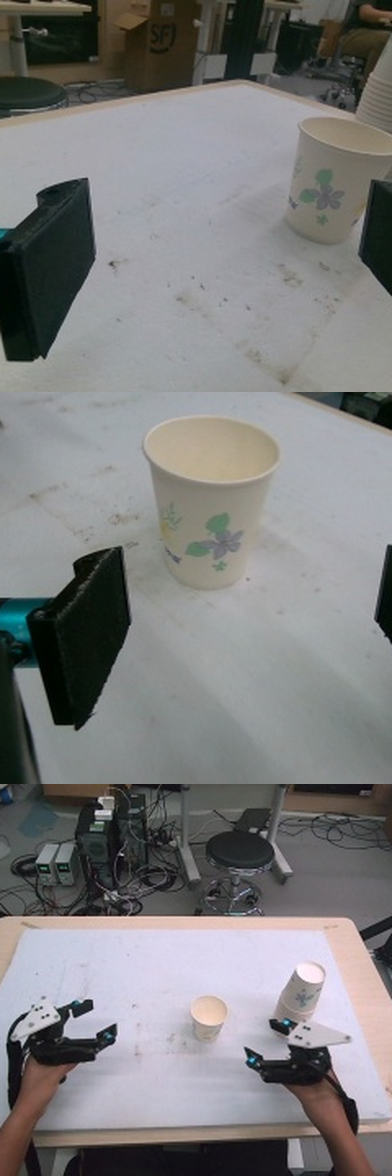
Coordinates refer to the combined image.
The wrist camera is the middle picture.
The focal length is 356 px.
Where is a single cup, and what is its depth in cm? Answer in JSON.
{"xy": [211, 497], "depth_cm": 16.7}
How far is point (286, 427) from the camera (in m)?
0.406
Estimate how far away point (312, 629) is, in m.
0.207
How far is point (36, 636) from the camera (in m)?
0.068
